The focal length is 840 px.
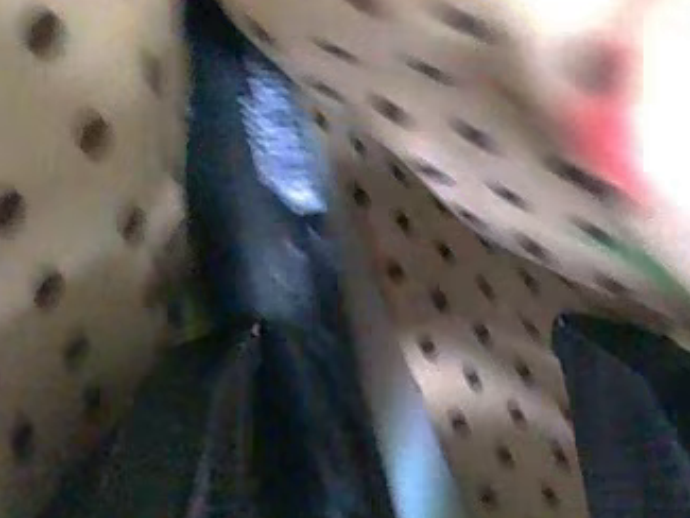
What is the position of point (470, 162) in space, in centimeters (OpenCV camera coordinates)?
(1.3, -1.0, 8.9)

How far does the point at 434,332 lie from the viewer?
5.11 inches

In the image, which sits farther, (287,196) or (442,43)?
(287,196)

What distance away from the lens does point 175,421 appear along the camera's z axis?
0.073m

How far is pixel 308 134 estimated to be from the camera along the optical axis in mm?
107

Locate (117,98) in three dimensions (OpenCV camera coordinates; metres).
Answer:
(-0.022, -0.015, 0.081)

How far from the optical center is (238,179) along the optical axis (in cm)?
10.0

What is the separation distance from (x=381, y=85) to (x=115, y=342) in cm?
3.9

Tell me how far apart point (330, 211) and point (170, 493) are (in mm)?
50

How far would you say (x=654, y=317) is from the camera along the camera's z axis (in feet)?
0.295

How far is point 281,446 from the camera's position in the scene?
10.0 centimetres

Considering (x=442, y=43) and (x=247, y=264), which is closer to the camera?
(x=442, y=43)

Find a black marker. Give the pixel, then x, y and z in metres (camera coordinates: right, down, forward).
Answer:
[262,219], at (-0.010, -0.005, 0.101)

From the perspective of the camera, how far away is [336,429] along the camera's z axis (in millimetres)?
101

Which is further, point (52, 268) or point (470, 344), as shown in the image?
point (470, 344)

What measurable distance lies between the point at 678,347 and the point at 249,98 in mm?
56

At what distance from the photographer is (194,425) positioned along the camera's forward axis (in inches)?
2.85

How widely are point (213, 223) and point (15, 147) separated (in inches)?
1.24
